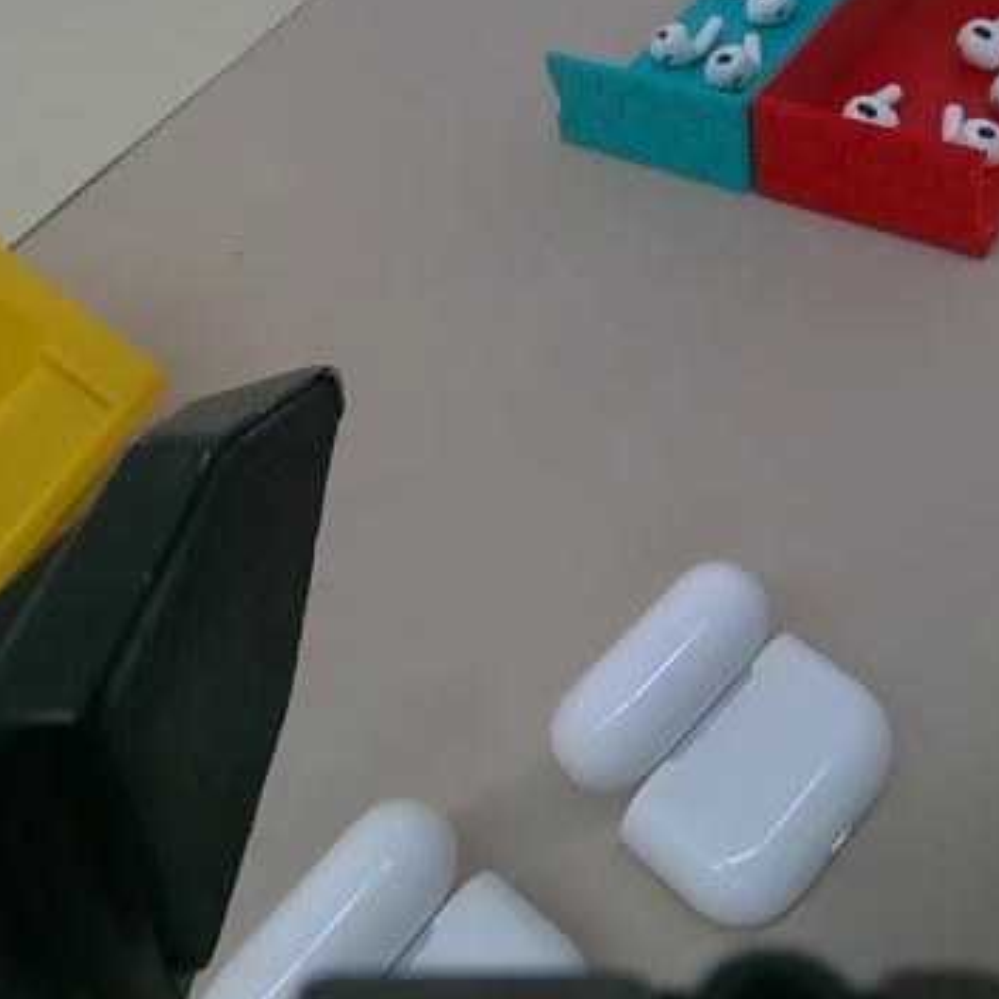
If the tiny white earbud at 986,41 were slid sideways to the nearer side edge of the photo, which edge would it reach, left or right? Answer: right
Is the glossy white rounded plastic case at 657,677 closer to the image's left edge than to its right edge? Answer: no
For the slowest grab of the tiny white earbud at 986,41, should the gripper parked at the left or right edge of the picture be used? Answer: left
